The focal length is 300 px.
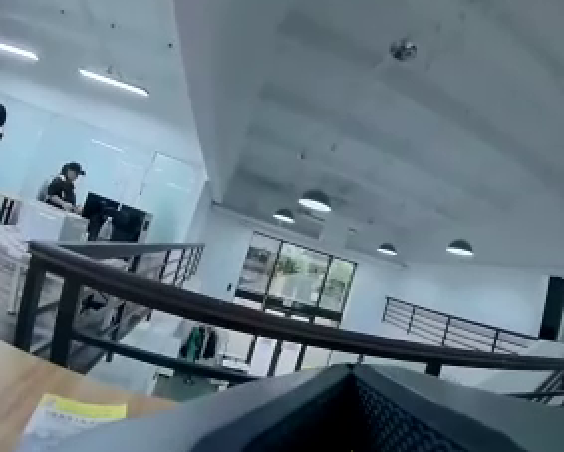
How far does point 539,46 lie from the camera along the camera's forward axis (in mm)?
1870

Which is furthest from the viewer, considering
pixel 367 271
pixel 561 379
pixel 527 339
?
pixel 367 271

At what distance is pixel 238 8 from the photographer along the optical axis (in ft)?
5.085

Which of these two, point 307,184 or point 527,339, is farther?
point 307,184

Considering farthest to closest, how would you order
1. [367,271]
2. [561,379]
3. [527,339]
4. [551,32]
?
1. [367,271]
2. [527,339]
3. [561,379]
4. [551,32]

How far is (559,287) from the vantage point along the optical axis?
4459 mm

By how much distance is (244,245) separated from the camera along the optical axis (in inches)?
300.97

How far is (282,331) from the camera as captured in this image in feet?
3.356

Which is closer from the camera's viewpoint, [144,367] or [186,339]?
[144,367]

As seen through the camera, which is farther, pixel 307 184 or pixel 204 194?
pixel 307 184

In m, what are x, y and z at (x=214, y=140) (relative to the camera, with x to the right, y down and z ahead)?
(-0.742, -0.910, 3.195)

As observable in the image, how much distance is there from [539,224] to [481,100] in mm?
3196

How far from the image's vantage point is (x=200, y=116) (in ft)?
8.614

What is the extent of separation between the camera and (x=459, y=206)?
20.197ft

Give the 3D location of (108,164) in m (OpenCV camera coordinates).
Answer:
(-3.040, -1.037, 5.017)

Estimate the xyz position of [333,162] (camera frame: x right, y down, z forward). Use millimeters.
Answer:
(1084, -1377, 6271)

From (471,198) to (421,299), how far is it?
2630 mm

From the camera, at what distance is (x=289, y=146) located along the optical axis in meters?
6.210

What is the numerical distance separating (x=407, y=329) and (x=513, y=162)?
173.44 inches

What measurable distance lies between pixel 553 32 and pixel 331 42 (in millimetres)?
2309

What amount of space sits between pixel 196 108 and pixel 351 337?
2213mm

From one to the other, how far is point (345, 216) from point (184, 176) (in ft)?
12.488

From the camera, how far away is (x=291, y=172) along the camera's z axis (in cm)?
761.1
